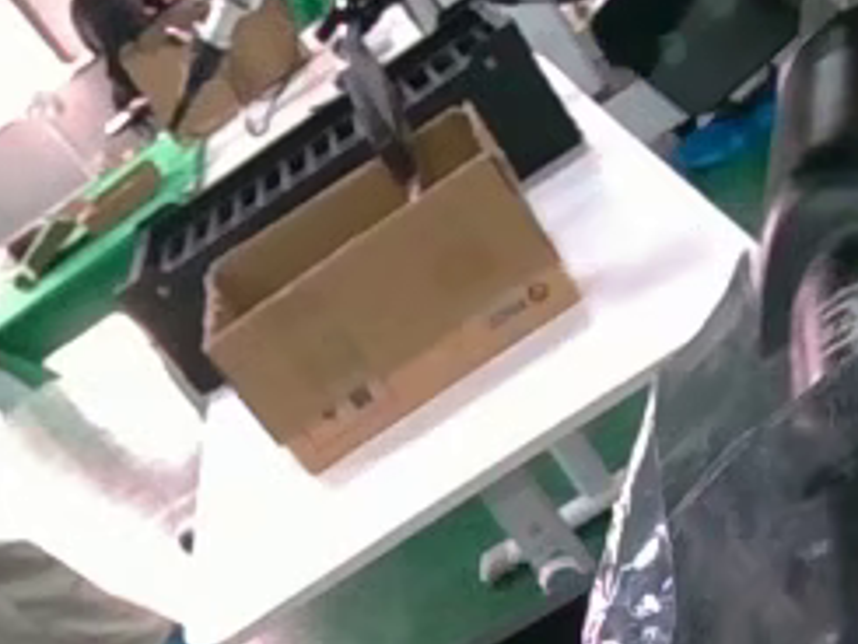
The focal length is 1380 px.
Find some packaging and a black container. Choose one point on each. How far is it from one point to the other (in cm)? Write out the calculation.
Packaging: pixel (369, 299), depth ~ 122.0 cm
Black container: pixel (478, 61), depth ~ 155.6 cm
Difference in the image plane ~ 32.7 cm
Depth difference = 155.6 - 122.0 = 33.6 cm
Straight-line distance = sqrt(difference in the image plane**2 + depth difference**2) = sqrt(32.7**2 + 33.6**2) = 46.9 cm
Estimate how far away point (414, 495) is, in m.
1.136
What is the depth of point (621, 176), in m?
1.469
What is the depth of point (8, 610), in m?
2.608
